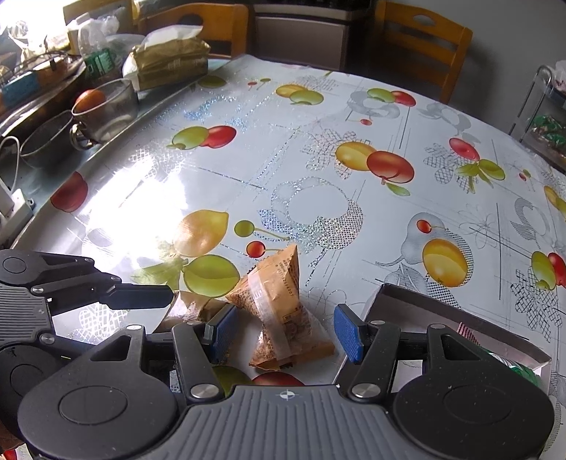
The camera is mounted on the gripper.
Seen from the camera, which is farther off, point [160, 245] or point [321, 183]?
Answer: Point [321, 183].
Seen from the camera, which is farther off, point [462, 108] or point [82, 328]?
Answer: Point [462, 108].
Seen from the camera, which is farther off, point [218, 184] or point [329, 136]?
Answer: Point [329, 136].
Depth to point [92, 252], please. Measure in cm.
Answer: 24 cm.
